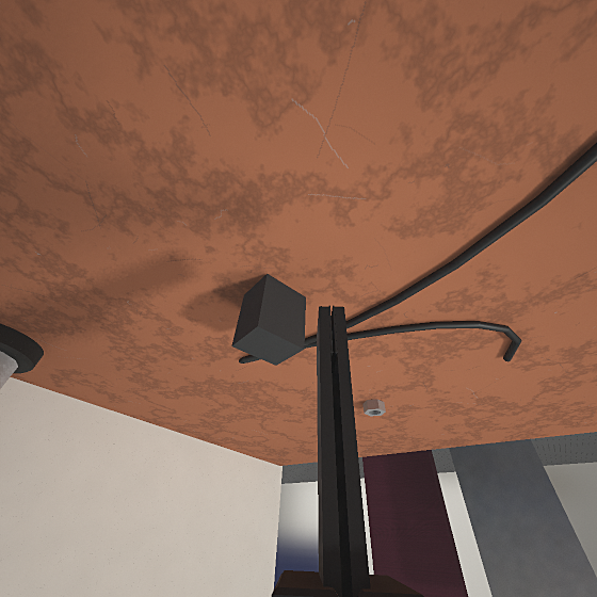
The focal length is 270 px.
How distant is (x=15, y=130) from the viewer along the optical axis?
14.4 cm

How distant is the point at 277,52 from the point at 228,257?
12.1 centimetres

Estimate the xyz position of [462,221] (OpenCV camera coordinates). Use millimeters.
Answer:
(102, -48, 172)

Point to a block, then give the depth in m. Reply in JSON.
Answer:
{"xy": [271, 321], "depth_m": 0.189}

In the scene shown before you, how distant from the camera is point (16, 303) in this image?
25.4 cm

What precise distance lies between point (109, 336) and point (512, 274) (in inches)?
14.65

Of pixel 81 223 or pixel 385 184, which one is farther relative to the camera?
pixel 81 223

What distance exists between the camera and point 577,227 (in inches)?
6.74

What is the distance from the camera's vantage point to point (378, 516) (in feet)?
6.39

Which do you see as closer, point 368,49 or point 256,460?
point 368,49

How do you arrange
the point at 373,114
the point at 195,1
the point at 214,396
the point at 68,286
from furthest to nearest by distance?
the point at 214,396
the point at 68,286
the point at 373,114
the point at 195,1

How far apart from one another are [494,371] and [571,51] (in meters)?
0.29

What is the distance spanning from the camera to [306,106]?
0.427 ft

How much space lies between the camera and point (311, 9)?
0.11 metres

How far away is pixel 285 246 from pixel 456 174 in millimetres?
110

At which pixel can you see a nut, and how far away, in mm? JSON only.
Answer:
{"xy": [374, 405], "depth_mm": 374}

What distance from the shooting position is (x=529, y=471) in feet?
4.02

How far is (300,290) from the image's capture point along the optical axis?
0.23m

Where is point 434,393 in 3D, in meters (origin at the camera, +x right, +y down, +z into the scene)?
(0.178, 0.125, 0.359)
